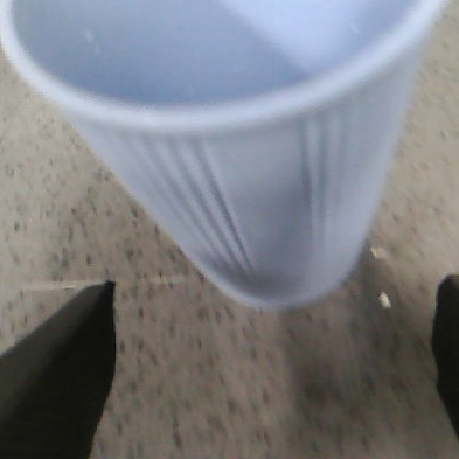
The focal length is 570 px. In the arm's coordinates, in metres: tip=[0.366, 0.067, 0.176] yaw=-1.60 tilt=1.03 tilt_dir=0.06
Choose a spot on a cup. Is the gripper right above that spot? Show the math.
Cup: at (225, 44)
Going straight down, the gripper lands at: (315, 409)
Offset right in the image ≈ -0.016 m
Offset up in the image ≈ 0.091 m
Image right, in the arm's axes = (cos(yaw), sin(yaw)) = (cos(-1.60), sin(-1.60)) = (-0.029, -1.000)
Image up, in the arm's axes = (-sin(yaw), cos(yaw)) = (1.000, -0.029)
Move = offset right · image right + offset up · image up = -0.016 · (-0.029, -1.000) + 0.091 · (1.000, -0.029) = (0.091, 0.013) m
Goal = tip + move = (0.366, 0.067) + (0.091, 0.013) = (0.457, 0.080) m
Distance to move = √(0.091² + 0.013²) = 0.092 m
Lined up (within 0.02 m)? 0.092 ≥ 0.02, so no
